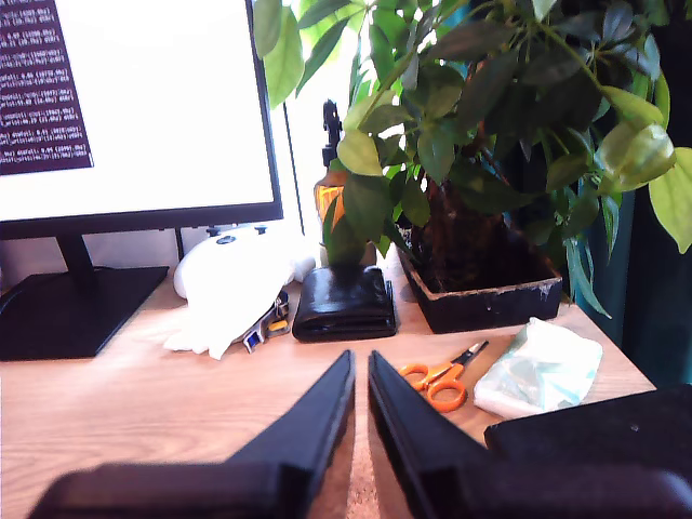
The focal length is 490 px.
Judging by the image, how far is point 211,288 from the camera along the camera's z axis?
1.562 ft

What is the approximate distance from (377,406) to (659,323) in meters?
0.585

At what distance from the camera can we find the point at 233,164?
41.8 centimetres

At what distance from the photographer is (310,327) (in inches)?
17.54

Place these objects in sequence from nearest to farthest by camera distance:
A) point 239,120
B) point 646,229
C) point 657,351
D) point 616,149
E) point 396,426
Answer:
point 396,426 → point 616,149 → point 239,120 → point 646,229 → point 657,351

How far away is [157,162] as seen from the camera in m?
0.420

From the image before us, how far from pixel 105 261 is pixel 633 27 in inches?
24.07

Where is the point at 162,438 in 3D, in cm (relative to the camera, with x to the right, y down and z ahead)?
(-13.6, 12.9, 35.5)

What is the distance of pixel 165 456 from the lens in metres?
0.338

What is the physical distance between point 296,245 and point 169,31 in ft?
0.783

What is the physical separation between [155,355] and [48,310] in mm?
177

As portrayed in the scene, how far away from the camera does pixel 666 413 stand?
291 mm

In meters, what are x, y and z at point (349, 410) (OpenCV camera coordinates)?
(-0.001, 0.033, 0.107)

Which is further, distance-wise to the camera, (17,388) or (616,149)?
(17,388)

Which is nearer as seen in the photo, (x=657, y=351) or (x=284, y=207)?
(x=284, y=207)

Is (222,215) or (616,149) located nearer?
(616,149)

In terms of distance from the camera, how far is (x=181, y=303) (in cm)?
54.3

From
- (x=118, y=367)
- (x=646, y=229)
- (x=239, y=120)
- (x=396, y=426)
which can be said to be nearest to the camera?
(x=396, y=426)

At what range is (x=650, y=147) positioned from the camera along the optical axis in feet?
1.021

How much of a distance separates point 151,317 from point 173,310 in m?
0.022

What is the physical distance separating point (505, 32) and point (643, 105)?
0.336ft

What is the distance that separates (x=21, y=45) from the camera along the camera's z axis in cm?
39.4

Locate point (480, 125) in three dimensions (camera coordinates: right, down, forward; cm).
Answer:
(9.8, -10.3, 38.0)
